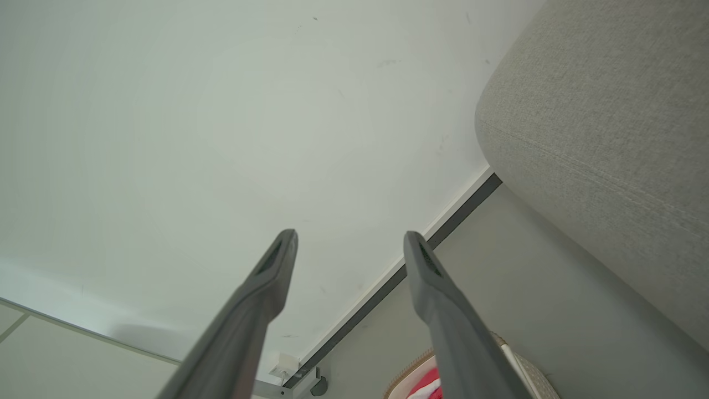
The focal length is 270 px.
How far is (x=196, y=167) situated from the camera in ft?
2.140

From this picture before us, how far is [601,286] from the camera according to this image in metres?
0.427

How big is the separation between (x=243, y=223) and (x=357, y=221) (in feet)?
1.021

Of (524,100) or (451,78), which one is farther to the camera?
(451,78)

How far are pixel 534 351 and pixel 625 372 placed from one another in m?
0.132

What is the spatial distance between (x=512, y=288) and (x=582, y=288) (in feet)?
0.425

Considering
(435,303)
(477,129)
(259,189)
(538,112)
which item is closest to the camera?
(435,303)

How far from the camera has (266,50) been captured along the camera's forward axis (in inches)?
20.93

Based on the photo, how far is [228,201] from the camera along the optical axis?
70.4 cm

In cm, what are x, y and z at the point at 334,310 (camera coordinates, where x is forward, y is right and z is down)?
(94.1, -6.4, 31.0)

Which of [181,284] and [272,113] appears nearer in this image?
[272,113]

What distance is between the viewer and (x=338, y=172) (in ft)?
2.220

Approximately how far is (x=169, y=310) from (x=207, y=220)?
41.2 centimetres

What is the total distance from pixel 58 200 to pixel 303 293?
0.712 metres

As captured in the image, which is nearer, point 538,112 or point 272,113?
point 538,112

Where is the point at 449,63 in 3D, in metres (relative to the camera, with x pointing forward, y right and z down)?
(0.561, 0.204, -0.333)

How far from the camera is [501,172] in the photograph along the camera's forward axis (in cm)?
38.6

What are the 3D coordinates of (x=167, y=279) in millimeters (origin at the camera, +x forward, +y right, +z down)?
(827, -576, 182)

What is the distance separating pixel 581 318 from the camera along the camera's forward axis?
1.417 feet

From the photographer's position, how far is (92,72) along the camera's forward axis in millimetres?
530

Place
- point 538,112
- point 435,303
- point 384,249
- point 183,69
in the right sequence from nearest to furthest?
point 435,303 → point 538,112 → point 183,69 → point 384,249

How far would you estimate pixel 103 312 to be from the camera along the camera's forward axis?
2.902 feet

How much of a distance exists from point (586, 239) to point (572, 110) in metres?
0.124
